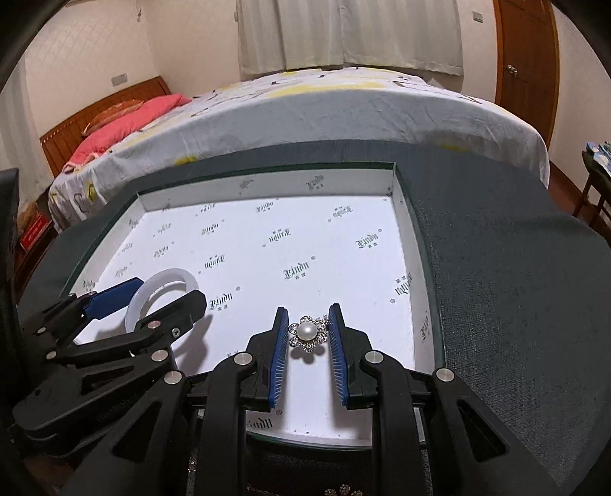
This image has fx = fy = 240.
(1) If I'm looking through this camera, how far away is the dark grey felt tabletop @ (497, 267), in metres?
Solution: 0.142 metres
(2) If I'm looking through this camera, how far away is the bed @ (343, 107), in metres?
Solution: 0.350 metres
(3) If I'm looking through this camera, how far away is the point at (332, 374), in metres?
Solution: 0.115 metres
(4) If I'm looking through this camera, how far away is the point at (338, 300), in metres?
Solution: 0.145 metres
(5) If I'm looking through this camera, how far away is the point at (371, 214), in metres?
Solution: 0.197 metres
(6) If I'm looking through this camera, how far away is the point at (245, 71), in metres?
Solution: 1.341 metres
